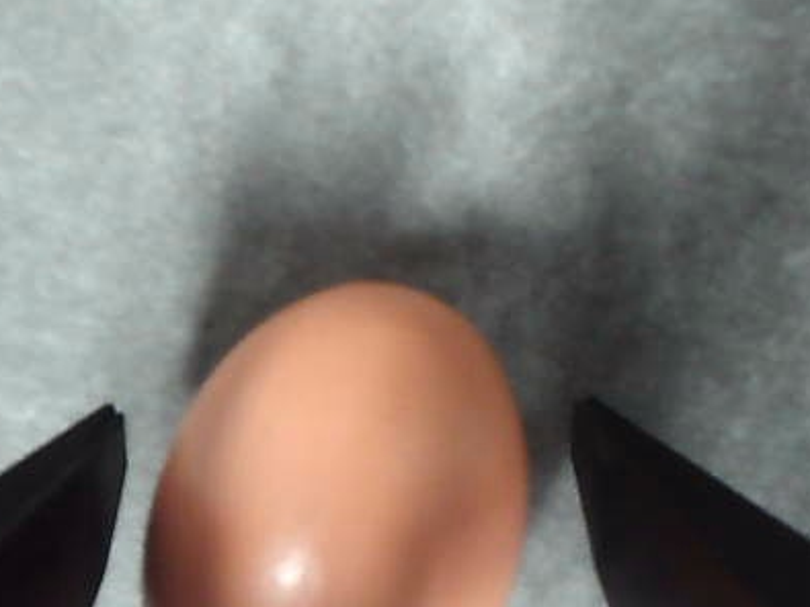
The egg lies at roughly 3.7 in from the camera.
